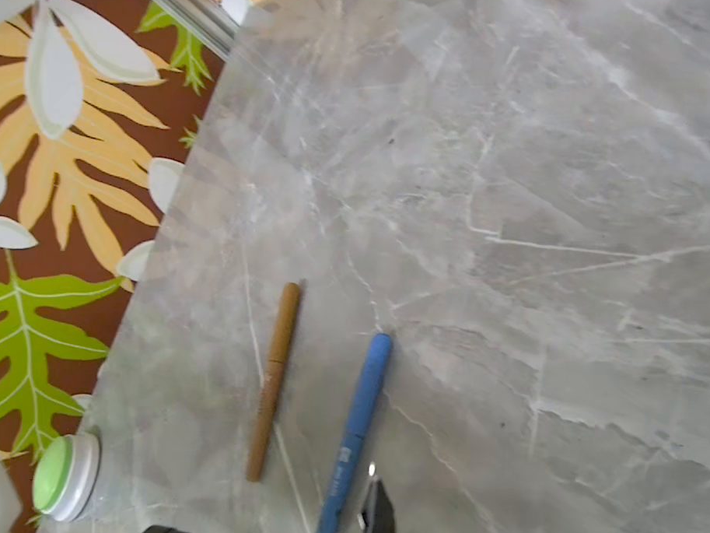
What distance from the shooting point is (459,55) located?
1.258 feet

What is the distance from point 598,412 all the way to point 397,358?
0.400 ft

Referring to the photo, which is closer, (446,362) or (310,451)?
(446,362)

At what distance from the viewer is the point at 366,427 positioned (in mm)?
301

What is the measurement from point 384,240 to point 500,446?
16.1 cm

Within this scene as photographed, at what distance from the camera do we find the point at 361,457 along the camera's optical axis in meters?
0.300

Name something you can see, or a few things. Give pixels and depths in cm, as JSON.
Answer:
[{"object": "brown pen", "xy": [272, 383], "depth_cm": 37.4}, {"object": "blue pen", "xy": [352, 447], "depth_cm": 29.7}]

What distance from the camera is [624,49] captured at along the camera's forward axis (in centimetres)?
28.9

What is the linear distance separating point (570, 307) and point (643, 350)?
39 millimetres

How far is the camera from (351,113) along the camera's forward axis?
0.454 meters

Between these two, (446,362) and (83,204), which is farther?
(83,204)

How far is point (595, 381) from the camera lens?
0.740ft

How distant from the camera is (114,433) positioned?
54.3 centimetres

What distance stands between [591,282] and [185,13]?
26.67 inches

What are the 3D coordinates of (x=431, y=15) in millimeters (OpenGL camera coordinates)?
(60, 179, -429)

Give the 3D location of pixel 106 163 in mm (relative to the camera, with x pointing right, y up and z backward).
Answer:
(-315, 118, -696)

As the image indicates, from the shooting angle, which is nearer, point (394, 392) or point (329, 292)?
point (394, 392)

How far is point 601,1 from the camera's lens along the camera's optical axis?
0.313m
